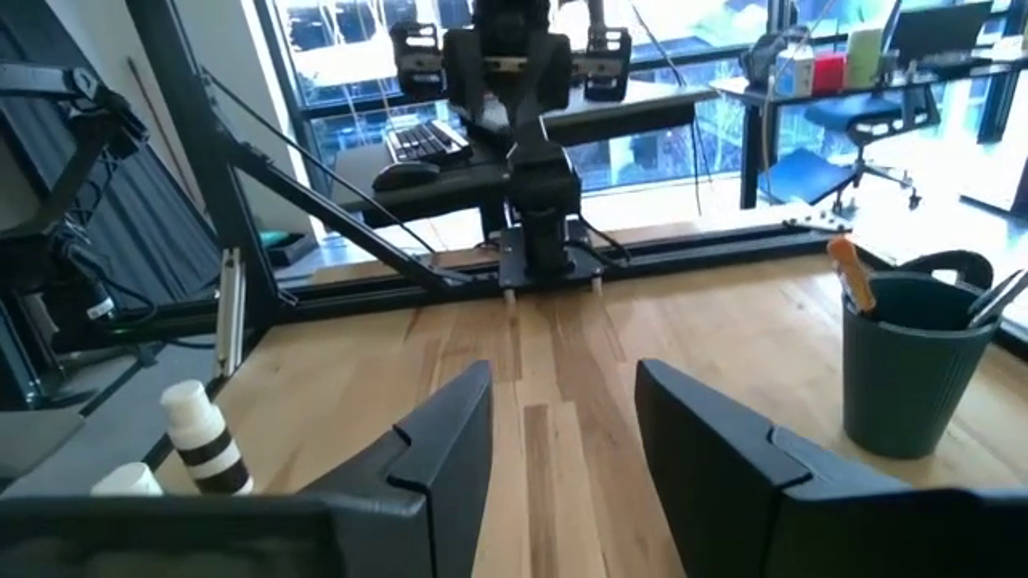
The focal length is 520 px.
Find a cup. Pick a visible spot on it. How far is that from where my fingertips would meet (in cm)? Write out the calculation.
Where the fingertips would meet: at (574, 376), depth ≈ 10.9 cm
Cup: at (909, 362), depth ≈ 30.6 cm
Ahead = object depth - fingertip depth = 30.6 - 10.9 = 19.7 cm
Right of the fingertips ≈ 21.9 cm
Down from the fingertips ≈ 2.5 cm
Total distance = √(ahead² + right² + down²) = √(19.7² + 21.9² + 2.5²) = 29.6 cm
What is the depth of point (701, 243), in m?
0.689
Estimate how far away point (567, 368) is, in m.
0.496
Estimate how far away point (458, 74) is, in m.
0.390
